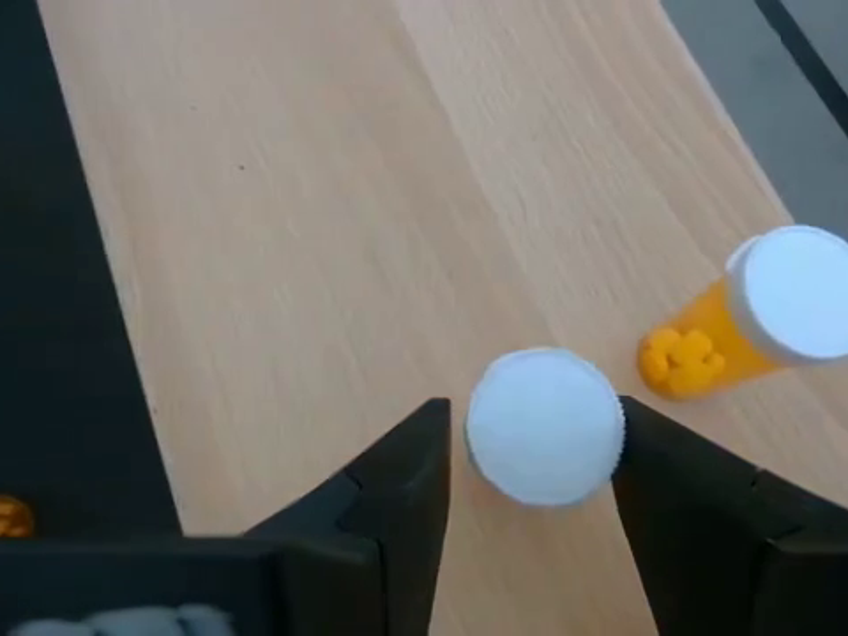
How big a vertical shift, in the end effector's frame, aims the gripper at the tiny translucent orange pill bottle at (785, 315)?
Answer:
Shift 2.1 cm up to line up.
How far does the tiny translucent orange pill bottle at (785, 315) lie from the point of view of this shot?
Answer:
Close to 10.2 cm.
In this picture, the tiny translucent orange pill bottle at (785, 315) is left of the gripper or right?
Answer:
The answer is right.
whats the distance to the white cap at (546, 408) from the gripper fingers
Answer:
approx 1.7 cm
